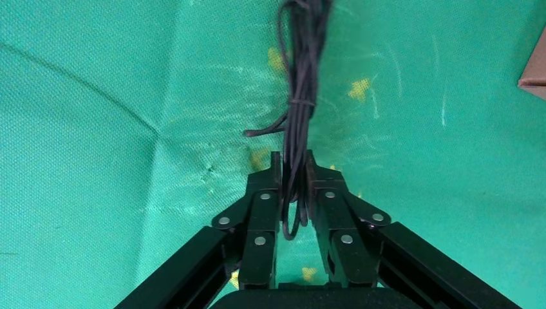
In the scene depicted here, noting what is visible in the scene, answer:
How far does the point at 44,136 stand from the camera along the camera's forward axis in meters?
0.141

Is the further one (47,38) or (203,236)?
(47,38)

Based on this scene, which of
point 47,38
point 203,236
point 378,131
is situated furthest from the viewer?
point 378,131

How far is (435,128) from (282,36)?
0.431 ft

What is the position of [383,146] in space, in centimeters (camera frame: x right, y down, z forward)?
(7.6, -0.8, 19.6)

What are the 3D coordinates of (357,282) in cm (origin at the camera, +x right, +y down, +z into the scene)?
(2.2, 3.3, 7.4)

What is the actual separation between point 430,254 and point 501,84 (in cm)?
19.4

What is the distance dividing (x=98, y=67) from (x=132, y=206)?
3.07 inches

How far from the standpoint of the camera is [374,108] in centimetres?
18.5

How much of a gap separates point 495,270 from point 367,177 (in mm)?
191

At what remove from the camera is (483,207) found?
0.242m

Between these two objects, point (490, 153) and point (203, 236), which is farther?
point (490, 153)

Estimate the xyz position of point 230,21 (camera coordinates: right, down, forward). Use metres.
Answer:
(-0.023, -0.072, 0.148)

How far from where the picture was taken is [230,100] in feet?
0.523

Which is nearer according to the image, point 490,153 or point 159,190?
point 159,190

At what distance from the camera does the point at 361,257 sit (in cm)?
8.2

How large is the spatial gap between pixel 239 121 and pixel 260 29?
0.052 meters

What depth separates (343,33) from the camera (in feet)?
0.544

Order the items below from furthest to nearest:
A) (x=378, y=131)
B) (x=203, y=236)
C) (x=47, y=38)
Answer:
(x=378, y=131) > (x=47, y=38) > (x=203, y=236)

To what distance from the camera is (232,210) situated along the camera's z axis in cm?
10.6

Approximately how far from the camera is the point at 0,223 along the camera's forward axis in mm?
148

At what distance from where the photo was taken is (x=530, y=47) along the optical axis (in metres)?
0.205

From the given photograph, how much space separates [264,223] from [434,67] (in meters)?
0.167
